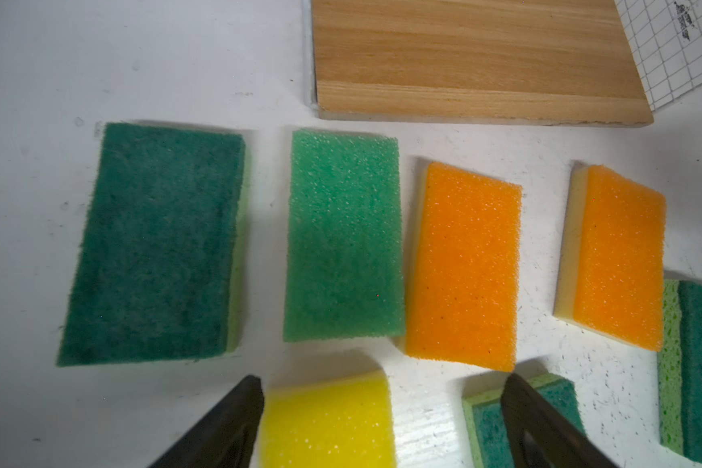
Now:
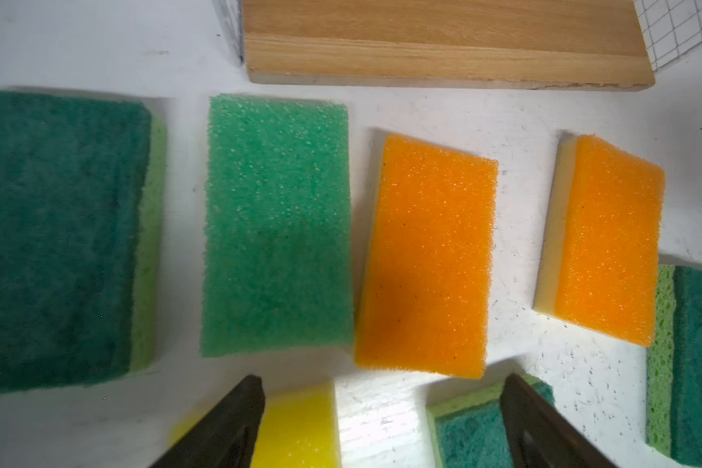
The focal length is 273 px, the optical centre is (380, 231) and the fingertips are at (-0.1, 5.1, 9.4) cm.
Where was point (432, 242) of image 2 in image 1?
[468, 252]
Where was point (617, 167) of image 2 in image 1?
[623, 192]
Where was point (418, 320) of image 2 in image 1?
[458, 318]
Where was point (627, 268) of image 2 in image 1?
[636, 280]
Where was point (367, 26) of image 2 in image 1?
[412, 75]
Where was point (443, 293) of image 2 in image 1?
[478, 296]
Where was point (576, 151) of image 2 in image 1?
[588, 179]
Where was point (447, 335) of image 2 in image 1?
[482, 332]
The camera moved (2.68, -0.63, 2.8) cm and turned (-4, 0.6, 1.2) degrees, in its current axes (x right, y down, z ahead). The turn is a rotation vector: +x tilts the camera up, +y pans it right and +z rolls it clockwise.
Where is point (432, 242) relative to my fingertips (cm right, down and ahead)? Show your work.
Same point in image 1: (468, 252)
Lens distortion: small
With the camera's turn undone = (468, 252) rotated by (4, -0.6, -1.2) degrees = (465, 231)
Parallax in x = 465 - 432 = 33 px
Pixels from centre = 465 - 380 = 85 px
Depth = (focal length · move right - pixels from centre · move ahead) / parallax = (273 · 2.68 - 85 · 2.8) / 33 = (731.64 - 238) / 33 = 493.64 / 33 = 15.0 cm
Right of the camera = (x - centre x) · depth / focal length = (432 - 380) · 15.0 / 273 = 2.9 cm
Down from the camera = (y - centre y) · depth / focal length = (242 - 231) · 15.0 / 273 = 0.6 cm
From the fingertips = (right, down, depth) - fingertips = (2.9, 0.6, 15.0) - (-0.1, 5.1, 9.4) = (3.0, -4.5, 5.6) cm
Would closing now pinch that exact spot? no
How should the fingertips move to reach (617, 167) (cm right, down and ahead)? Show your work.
Same point in image 1: (623, 192)
Lens distortion: small
With the camera's turn undone = (623, 192) rotated by (4, -0.6, -1.2) degrees = (620, 168)
Parallax in x = 620 - 617 = 3 px, too small to triangulate
Depth ≈ 18.4 cm
Right of the camera ≈ 16.1 cm
Down from the camera ≈ -4.0 cm
From the fingertips = (right, down, depth) - fingertips = (16.1, -4.0, 18.4) - (-0.1, 5.1, 9.4) = (16.2, -9.1, 9.0) cm
Would closing now pinch that exact spot? no
